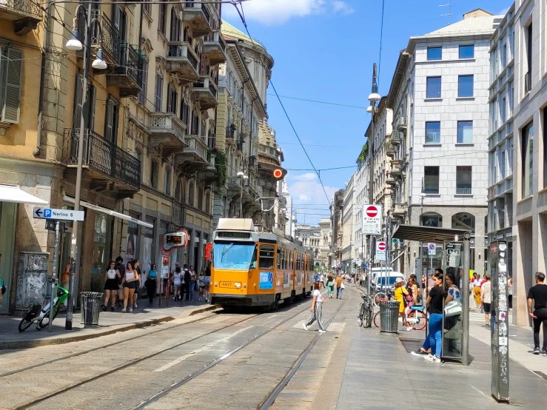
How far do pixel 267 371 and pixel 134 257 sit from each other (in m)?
20.2

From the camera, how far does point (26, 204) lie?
20.7 metres

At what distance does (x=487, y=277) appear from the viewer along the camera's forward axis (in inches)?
934

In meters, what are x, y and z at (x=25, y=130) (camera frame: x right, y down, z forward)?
(-7.24, -2.17, 20.78)

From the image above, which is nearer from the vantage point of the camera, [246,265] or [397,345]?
[397,345]

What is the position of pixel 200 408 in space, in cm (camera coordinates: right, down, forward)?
(-87, 244, 855)

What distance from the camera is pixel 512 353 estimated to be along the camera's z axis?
16078mm

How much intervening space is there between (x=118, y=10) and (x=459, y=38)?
111ft

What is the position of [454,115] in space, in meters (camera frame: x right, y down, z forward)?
(13.64, -6.79, 53.75)

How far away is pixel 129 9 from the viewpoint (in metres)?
28.7

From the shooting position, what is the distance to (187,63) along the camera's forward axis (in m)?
35.7

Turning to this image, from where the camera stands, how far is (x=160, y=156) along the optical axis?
115 feet

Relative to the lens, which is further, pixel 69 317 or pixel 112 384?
pixel 69 317

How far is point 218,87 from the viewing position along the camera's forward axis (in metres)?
51.8

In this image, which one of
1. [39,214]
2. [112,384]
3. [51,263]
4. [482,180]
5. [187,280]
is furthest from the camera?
[482,180]

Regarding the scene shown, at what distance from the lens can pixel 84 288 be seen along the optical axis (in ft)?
80.4

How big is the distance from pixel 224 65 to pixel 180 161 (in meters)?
17.0

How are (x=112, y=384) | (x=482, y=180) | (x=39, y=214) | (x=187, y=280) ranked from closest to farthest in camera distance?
(x=112, y=384) < (x=39, y=214) < (x=187, y=280) < (x=482, y=180)

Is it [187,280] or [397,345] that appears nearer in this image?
[397,345]

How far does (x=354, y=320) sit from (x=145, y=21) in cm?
1590

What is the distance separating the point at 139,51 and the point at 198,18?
422 inches

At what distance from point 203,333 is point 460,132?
1549 inches

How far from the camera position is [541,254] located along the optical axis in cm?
2202
